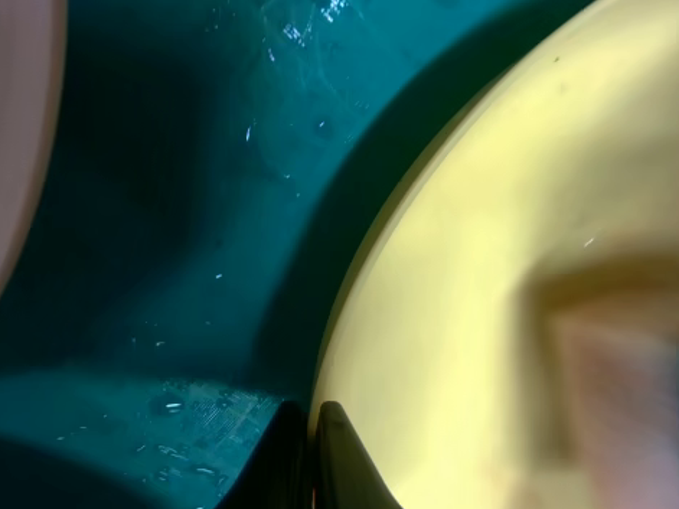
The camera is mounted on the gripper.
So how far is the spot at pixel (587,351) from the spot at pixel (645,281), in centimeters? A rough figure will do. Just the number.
2
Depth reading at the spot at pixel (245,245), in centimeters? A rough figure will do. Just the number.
9
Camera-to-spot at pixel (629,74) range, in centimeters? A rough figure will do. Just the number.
10
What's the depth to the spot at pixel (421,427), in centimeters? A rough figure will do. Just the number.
12
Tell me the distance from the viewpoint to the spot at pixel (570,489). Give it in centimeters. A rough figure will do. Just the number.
14
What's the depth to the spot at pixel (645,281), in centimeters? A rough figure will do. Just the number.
12
